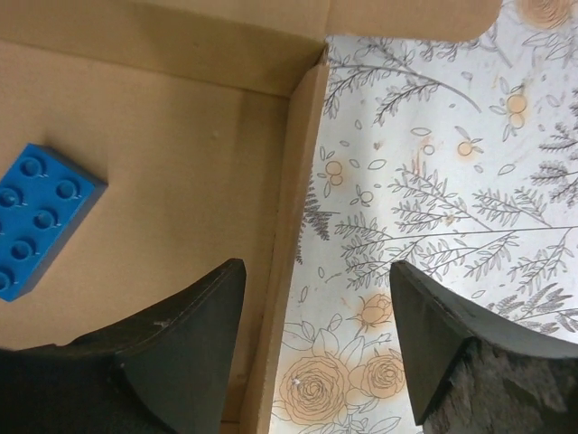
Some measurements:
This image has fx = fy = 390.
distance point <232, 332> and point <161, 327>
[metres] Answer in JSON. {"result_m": 0.048}
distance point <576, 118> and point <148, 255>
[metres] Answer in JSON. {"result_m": 0.262}
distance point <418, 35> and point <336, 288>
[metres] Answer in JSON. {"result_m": 0.145}
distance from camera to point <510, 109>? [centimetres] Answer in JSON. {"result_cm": 22.1}
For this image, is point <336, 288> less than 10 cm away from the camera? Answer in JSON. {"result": false}
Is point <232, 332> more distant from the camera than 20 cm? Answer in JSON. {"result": false}
